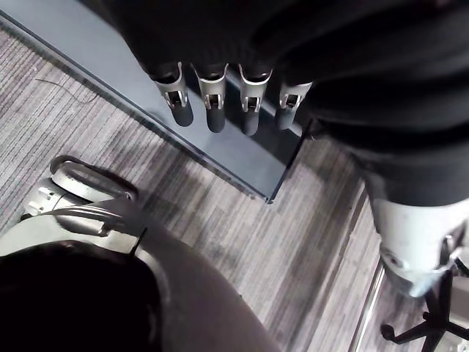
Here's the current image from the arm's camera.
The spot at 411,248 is 423 mm above the tabletop.
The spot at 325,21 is 448 mm above the tabletop.
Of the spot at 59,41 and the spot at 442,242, the spot at 59,41 is lower.
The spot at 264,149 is 0 mm above the tabletop.
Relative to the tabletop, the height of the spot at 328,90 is 433 mm.
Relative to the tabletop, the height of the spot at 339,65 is 445 mm.
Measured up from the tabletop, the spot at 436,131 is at 454 mm.
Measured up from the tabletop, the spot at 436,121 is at 455 mm.
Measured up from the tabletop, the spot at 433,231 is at 434 mm.
